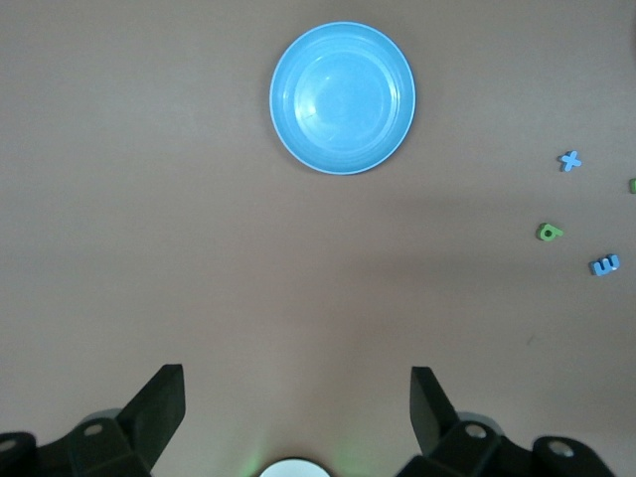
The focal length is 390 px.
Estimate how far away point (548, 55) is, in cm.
53.2
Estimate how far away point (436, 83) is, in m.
0.544
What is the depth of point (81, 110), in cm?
55.9
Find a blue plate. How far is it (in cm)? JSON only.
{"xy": [343, 97], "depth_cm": 54.6}
